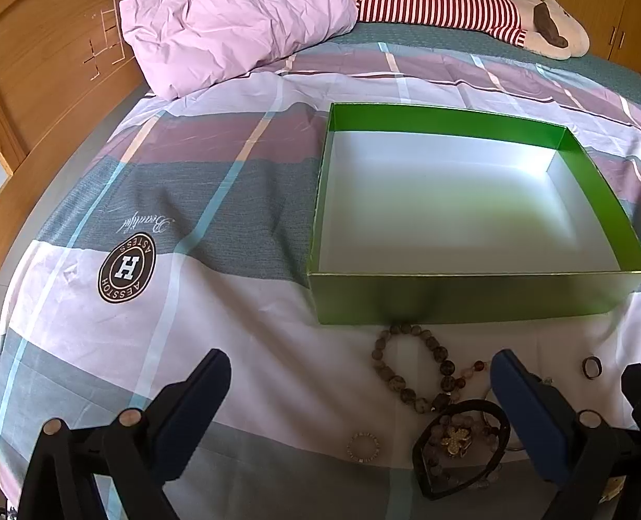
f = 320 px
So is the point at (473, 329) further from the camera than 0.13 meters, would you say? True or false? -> True
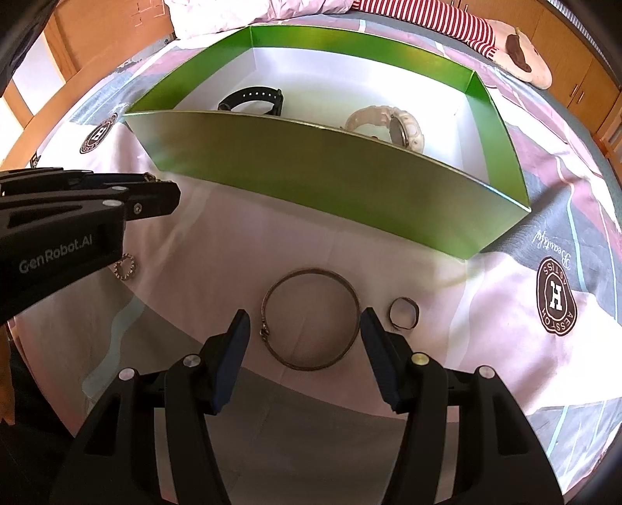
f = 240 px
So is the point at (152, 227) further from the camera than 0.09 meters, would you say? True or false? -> True
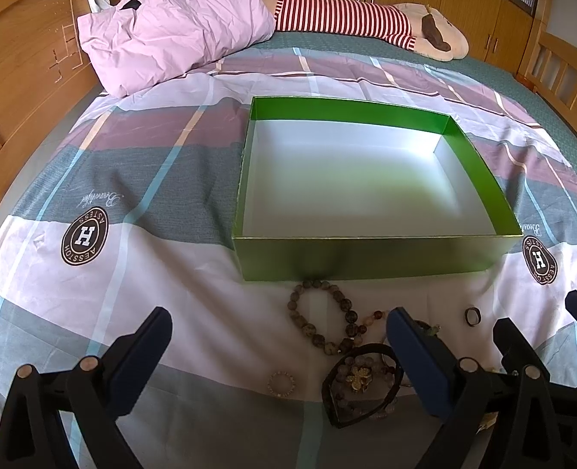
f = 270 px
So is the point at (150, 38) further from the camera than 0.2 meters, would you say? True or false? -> True
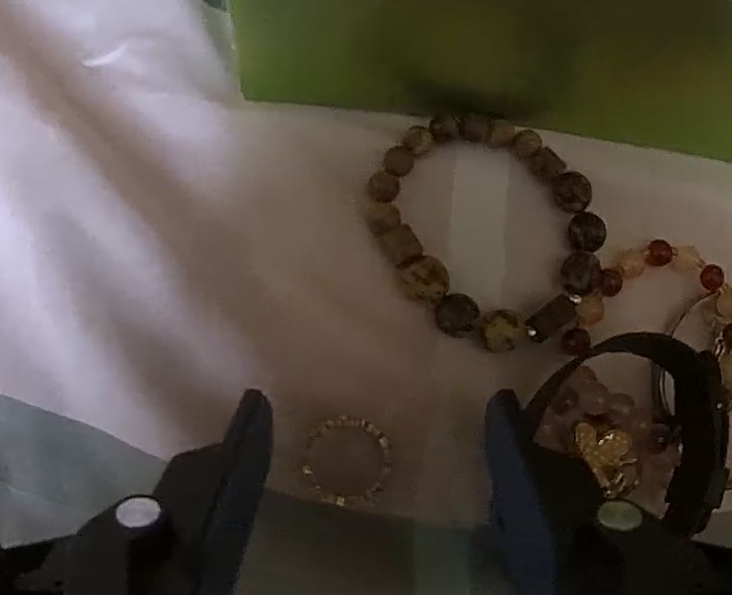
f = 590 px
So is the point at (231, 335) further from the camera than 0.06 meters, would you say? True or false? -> True
